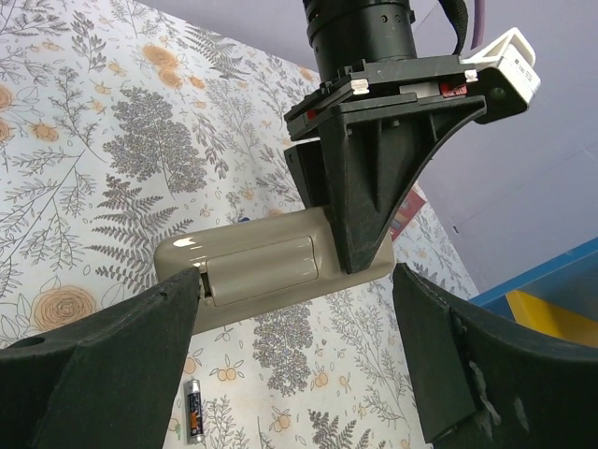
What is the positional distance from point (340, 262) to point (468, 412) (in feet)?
0.392

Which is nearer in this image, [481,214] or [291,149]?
[291,149]

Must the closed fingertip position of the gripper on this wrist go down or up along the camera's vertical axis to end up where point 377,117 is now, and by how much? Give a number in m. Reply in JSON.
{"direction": "up", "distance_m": 0.072}

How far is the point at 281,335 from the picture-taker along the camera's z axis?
353mm

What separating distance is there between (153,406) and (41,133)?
1.075ft

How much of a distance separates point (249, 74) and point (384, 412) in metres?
0.514

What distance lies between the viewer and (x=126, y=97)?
0.411 metres

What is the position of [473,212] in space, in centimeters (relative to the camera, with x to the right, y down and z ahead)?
(31.5, -2.9, 66.2)

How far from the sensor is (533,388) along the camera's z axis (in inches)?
2.37

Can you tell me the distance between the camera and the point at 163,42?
1.662 ft

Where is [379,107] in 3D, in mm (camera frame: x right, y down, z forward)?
(39, -58, 176)

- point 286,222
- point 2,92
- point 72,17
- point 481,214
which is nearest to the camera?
point 286,222

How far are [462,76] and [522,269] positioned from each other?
0.502 meters

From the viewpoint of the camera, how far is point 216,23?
24.27 inches

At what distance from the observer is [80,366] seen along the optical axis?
69mm

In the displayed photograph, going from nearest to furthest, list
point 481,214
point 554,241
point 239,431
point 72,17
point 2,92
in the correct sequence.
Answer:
point 239,431, point 2,92, point 72,17, point 554,241, point 481,214

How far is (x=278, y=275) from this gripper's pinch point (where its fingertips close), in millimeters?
38

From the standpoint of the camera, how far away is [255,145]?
493mm

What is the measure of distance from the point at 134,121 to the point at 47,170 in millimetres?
115

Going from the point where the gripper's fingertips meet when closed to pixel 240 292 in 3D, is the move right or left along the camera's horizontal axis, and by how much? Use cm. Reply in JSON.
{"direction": "left", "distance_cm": 2.7}

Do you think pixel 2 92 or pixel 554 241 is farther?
pixel 554 241

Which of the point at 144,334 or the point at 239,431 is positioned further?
the point at 239,431

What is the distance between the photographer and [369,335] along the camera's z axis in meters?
0.418

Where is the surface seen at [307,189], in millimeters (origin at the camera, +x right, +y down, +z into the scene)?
(5, -23, 218)

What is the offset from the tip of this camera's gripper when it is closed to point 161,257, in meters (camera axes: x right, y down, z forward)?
(-0.062, -0.006, 0.020)

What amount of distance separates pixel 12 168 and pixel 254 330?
0.245 meters

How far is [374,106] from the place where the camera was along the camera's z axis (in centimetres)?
17.5
